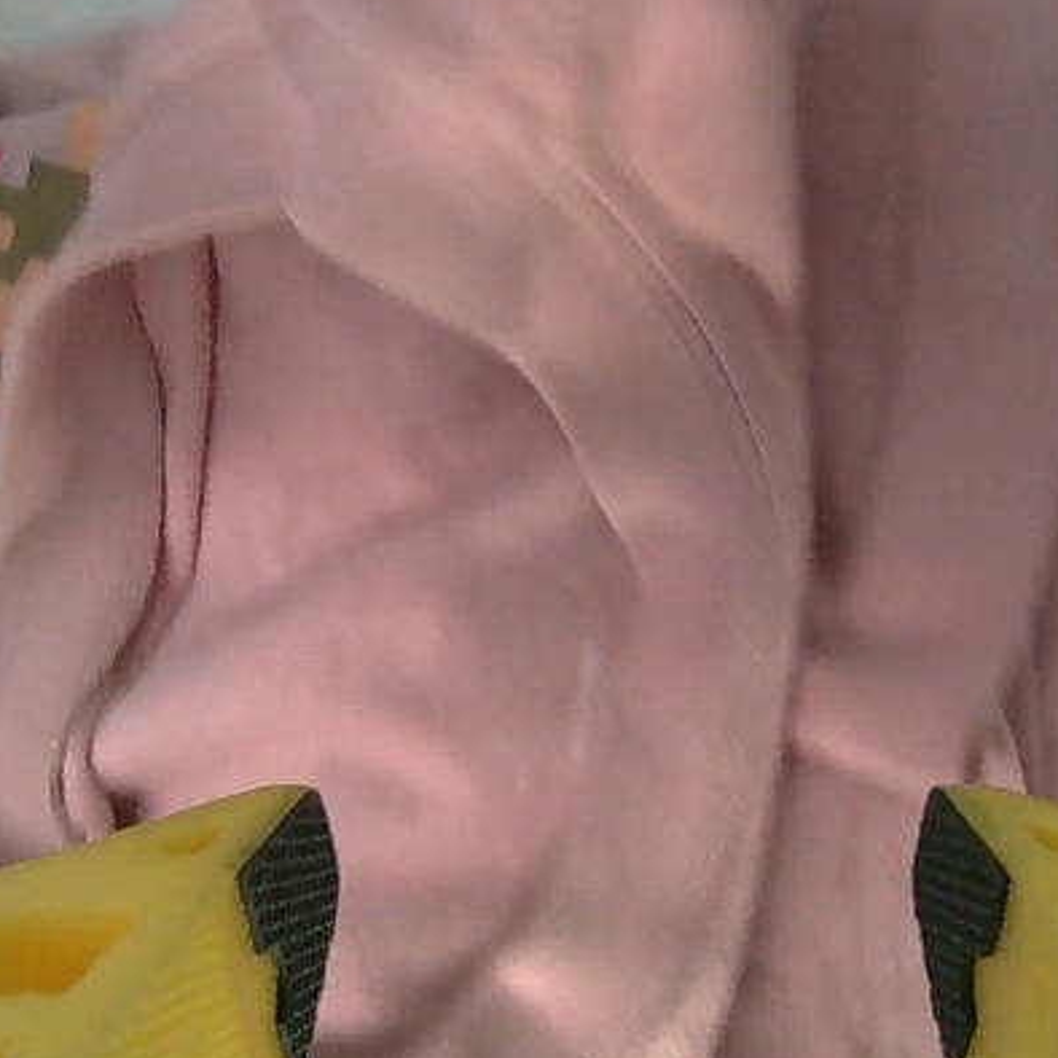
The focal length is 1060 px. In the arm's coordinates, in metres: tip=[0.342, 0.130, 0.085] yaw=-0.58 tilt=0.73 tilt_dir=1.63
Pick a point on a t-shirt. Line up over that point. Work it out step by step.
T-shirt: pixel (543, 460)
Where the gripper would land: (827, 741)
Gap right in the picture ≈ -0.036 m
Gap up in the picture ≈ 0.039 m
Picture right, in the arm's axes = (cos(yaw), sin(yaw)) = (cos(-0.58), sin(-0.58)) = (0.836, -0.548)
Picture up, in the arm's axes = (-sin(yaw), cos(yaw)) = (0.548, 0.836)
Move = gap right × picture right + gap up × picture up = -0.036 × (0.836, -0.548) + 0.039 × (0.548, 0.836) = (-0.009, 0.052) m
Goal = tip + move = (0.342, 0.130) + (-0.009, 0.052) = (0.333, 0.182) m
Distance to move = √((-0.009)² + 0.052²) = 0.053 m
Already lined up (within 0.02 m)? 0.053 ≥ 0.02, so no
